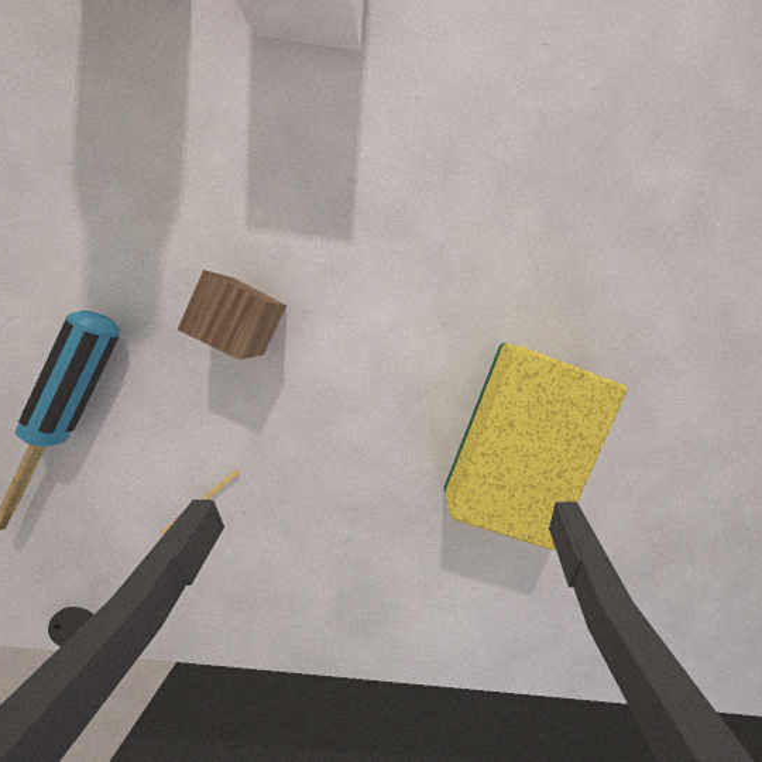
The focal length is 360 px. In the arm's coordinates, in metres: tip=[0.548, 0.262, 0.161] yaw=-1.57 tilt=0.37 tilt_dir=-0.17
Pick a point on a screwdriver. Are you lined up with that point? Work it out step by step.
Screwdriver: pixel (59, 395)
Where the gripper would land: (395, 409)
Gap right in the picture ~ -0.151 m
Gap up in the picture ~ 0.012 m
Picture right, in the arm's axes = (cos(yaw), sin(yaw)) = (cos(-1.57), sin(-1.57)) = (0.001, -1.000)
Picture up, in the arm's axes = (-sin(yaw), cos(yaw)) = (1.000, 0.001)
Move = gap right * picture right + gap up * picture up = -0.151 * (0.001, -1.000) + 0.012 * (1.000, 0.001) = (0.012, 0.151) m
New position = tip + move = (0.548, 0.262) + (0.012, 0.151) = (0.560, 0.413) m
Length of the move = sqrt(0.012**2 + 0.151**2) = 0.151 m
Lined up (within 0.02 m)? 0.151 >= 0.02, so no
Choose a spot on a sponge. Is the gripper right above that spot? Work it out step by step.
Sponge: pixel (529, 443)
Where the gripper would land: (395, 409)
Gap right in the picture ~ 0.063 m
Gap up in the picture ~ -0.009 m
Picture right, in the arm's axes = (cos(yaw), sin(yaw)) = (cos(-1.57), sin(-1.57)) = (0.001, -1.000)
Picture up, in the arm's axes = (-sin(yaw), cos(yaw)) = (1.000, 0.001)
Move = gap right * picture right + gap up * picture up = 0.063 * (0.001, -1.000) + (-0.009) * (1.000, 0.001) = (-0.009, -0.063) m
New position = tip + move = (0.548, 0.262) + (-0.009, -0.063) = (0.539, 0.199) m
Length of the move = sqrt((-0.009)**2 + (-0.063)**2) = 0.064 m
Lined up (within 0.02 m)? 0.064 >= 0.02, so no
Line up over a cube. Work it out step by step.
Cube: pixel (232, 316)
Where the gripper would land: (395, 409)
Gap right in the picture ~ -0.068 m
Gap up in the picture ~ 0.048 m
Picture right, in the arm's axes = (cos(yaw), sin(yaw)) = (cos(-1.57), sin(-1.57)) = (0.001, -1.000)
Picture up, in the arm's axes = (-sin(yaw), cos(yaw)) = (1.000, 0.001)
Move = gap right * picture right + gap up * picture up = -0.068 * (0.001, -1.000) + 0.048 * (1.000, 0.001) = (0.048, 0.068) m
New position = tip + move = (0.548, 0.262) + (0.048, 0.068) = (0.596, 0.330) m
Length of the move = sqrt(0.048**2 + 0.068**2) = 0.083 m
Lined up already (within 0.02 m)? 0.083 >= 0.02, so no
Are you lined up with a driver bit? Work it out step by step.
Driver bit: pixel (210, 493)
Where the gripper would land: (395, 409)
Gap right in the picture ~ -0.098 m
Gap up in the picture ~ -0.044 m
Picture right, in the arm's axes = (cos(yaw), sin(yaw)) = (cos(-1.57), sin(-1.57)) = (0.001, -1.000)
Picture up, in the arm's axes = (-sin(yaw), cos(yaw)) = (1.000, 0.001)
Move = gap right * picture right + gap up * picture up = -0.098 * (0.001, -1.000) + (-0.044) * (1.000, 0.001) = (-0.044, 0.098) m
New position = tip + move = (0.548, 0.262) + (-0.044, 0.098) = (0.504, 0.360) m
Length of the move = sqrt((-0.044)**2 + 0.098**2) = 0.107 m
Lined up (within 0.02 m)? 0.107 >= 0.02, so no
